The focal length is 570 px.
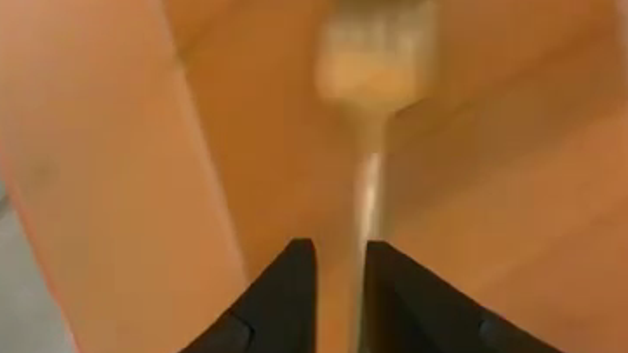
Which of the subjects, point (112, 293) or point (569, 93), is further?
point (112, 293)

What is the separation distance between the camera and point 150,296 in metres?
0.171

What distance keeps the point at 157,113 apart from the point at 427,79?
0.238 feet

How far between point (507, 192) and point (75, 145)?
0.120 m

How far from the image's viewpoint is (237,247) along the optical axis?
0.162 m

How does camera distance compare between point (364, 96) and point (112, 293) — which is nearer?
point (364, 96)

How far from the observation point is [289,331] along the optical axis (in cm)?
6.9

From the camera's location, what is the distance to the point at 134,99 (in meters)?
0.153

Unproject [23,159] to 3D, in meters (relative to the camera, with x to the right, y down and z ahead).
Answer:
(-0.086, -0.005, 0.163)

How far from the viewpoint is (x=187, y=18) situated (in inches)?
5.70

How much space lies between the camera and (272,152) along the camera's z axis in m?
0.153

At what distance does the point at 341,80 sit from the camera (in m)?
0.145

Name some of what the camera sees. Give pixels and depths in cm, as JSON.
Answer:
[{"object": "gold fork", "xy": [374, 108], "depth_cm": 14.6}]

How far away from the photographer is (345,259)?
0.159m

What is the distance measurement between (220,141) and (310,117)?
2.6 cm

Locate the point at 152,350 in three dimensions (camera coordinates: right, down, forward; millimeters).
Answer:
(-51, 55, 177)

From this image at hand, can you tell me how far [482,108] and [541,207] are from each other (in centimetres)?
3.1

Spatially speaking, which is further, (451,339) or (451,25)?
(451,25)
